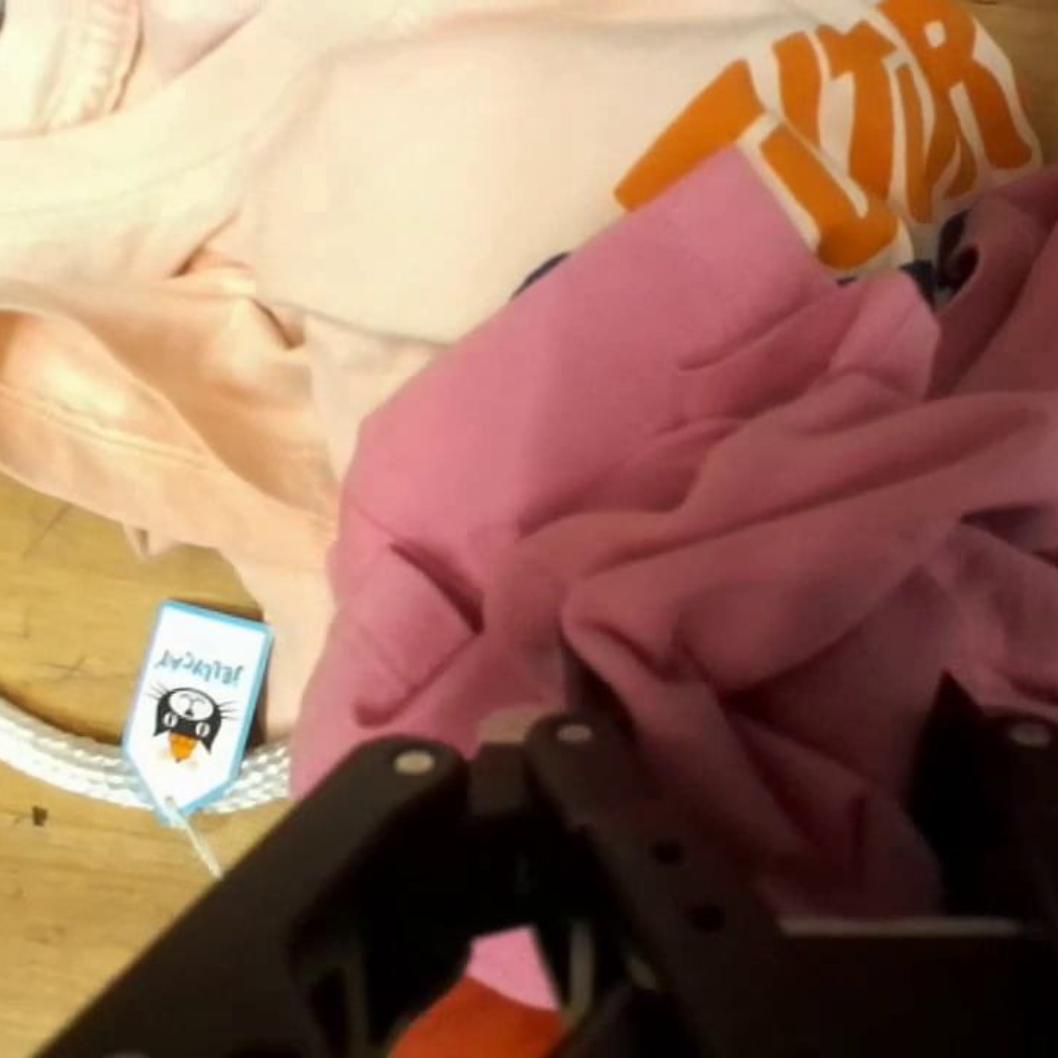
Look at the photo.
[request] Check the length of the tag. In centimetres, please. No need to be exact. Don't use digits.
[reply] Six centimetres
[request] i wonder if the tag is wider than 6.6 centimetres
(Y/N)
[reply] N
[request] Which has more distance from the camera: the tag or the pale printed fabric?
[reply] The tag
[request] Could you estimate how far the pink cloth is from the camera, in centimetres? No need to be exact. Don't use digits.
[reply] Fourteen centimetres
